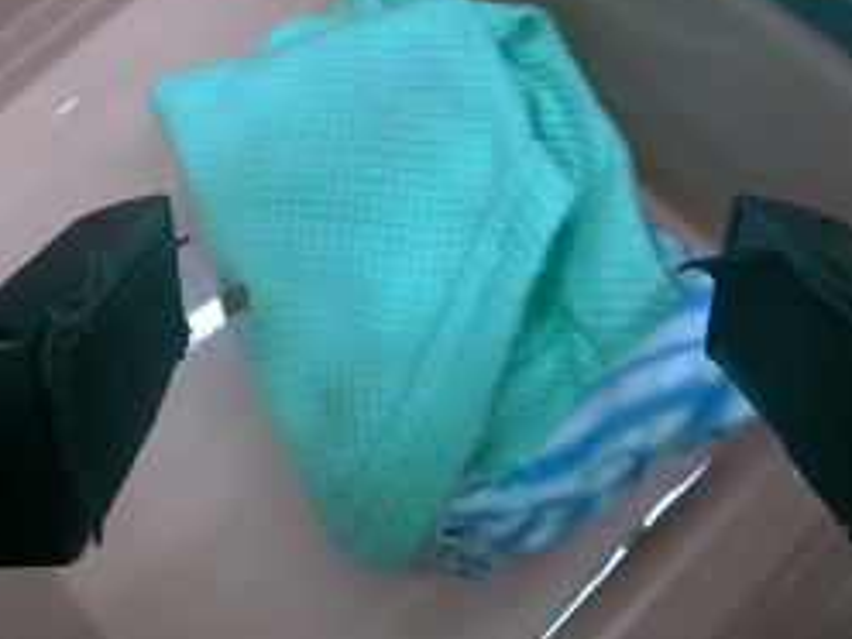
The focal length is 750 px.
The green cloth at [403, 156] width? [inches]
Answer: 3.4 in
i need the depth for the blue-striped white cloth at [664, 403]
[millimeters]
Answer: 137 mm
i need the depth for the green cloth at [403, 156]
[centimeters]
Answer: 15.2 cm
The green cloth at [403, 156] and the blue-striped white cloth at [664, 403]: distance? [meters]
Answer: 0.069 m
